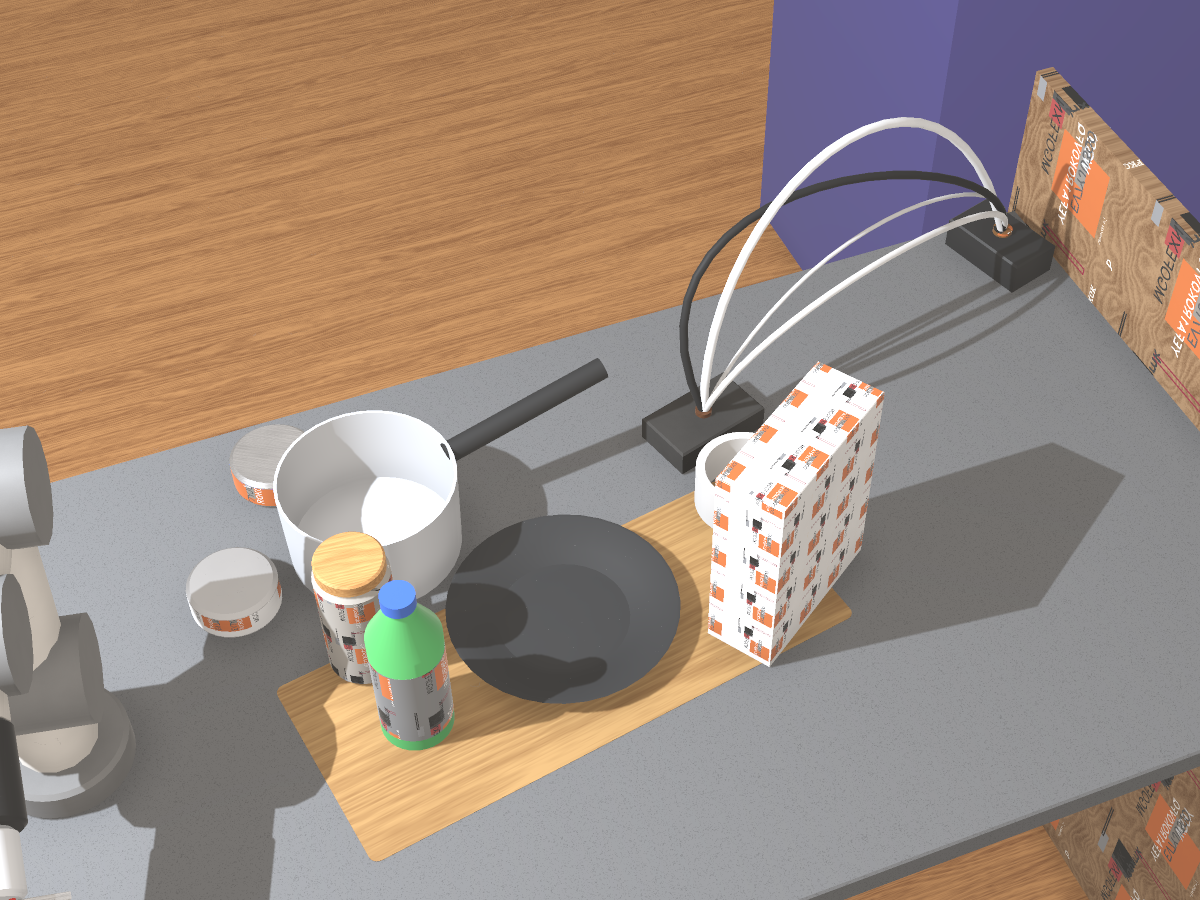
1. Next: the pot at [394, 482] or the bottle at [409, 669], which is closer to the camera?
bottle
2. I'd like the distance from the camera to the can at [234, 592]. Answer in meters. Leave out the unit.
1.62
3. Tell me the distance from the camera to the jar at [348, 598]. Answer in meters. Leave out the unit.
1.50
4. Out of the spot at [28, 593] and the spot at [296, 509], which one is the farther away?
spot at [296, 509]
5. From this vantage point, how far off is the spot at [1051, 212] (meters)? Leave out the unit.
1.94
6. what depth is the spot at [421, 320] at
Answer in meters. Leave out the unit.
3.11
